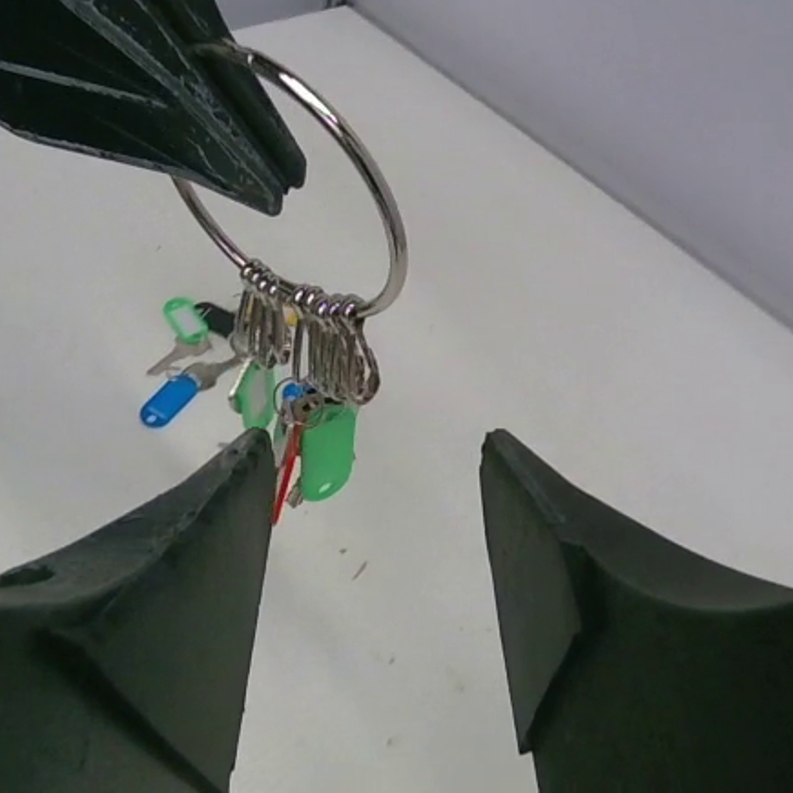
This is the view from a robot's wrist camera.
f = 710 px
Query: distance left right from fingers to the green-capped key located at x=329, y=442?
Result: The side offset from the fingertips to the green-capped key located at x=329, y=442 works out to 19 millimetres to the left.
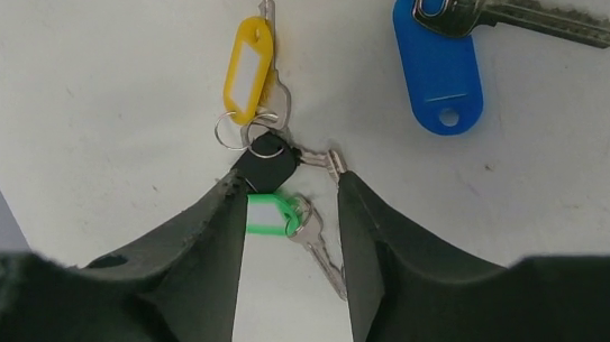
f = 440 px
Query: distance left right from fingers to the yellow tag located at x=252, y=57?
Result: The side offset from the fingertips to the yellow tag located at x=252, y=57 works out to 17 millimetres to the left.
